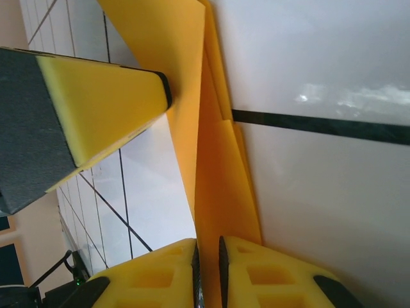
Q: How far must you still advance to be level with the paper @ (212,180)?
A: Roughly 12 mm.
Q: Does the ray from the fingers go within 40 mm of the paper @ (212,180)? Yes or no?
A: yes
